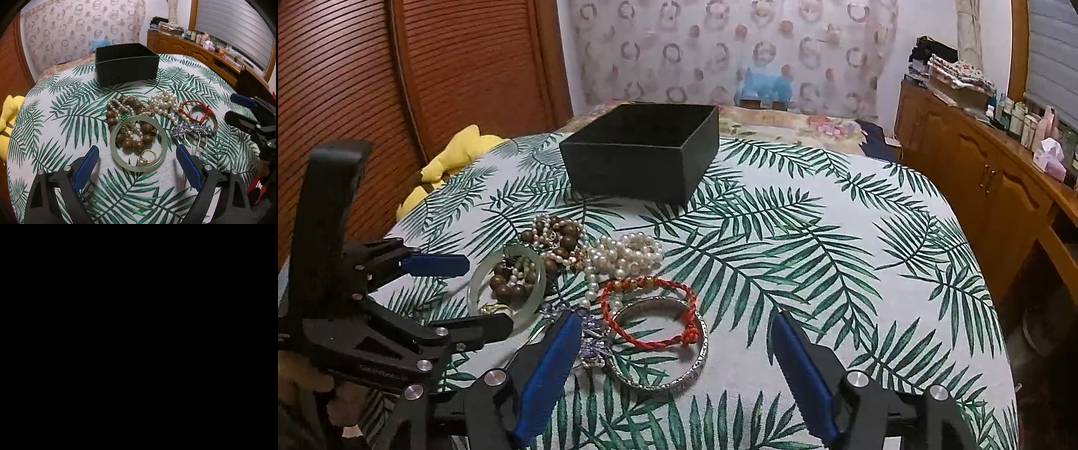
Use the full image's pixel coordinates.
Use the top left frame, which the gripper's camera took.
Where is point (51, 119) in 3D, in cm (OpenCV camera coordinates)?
(-16.4, 0.5, 15.1)

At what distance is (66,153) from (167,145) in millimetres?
139

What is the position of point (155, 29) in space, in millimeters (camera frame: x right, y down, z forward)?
(334, -1714, 1517)

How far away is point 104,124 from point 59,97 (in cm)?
14.5

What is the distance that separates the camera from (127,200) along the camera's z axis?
0.303 ft

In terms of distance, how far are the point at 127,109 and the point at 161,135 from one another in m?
0.067

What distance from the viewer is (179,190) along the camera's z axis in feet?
0.325

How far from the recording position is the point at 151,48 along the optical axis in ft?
5.972

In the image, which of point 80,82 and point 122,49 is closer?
point 80,82

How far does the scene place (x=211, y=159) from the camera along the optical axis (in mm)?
122

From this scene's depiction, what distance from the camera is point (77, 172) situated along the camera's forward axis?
6.3 centimetres

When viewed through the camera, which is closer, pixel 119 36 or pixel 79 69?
pixel 79 69

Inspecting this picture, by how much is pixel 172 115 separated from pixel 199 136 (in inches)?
2.20

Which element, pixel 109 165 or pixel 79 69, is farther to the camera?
pixel 79 69

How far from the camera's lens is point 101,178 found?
10.6 cm

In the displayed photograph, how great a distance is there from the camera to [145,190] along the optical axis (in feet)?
0.329

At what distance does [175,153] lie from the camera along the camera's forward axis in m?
0.130
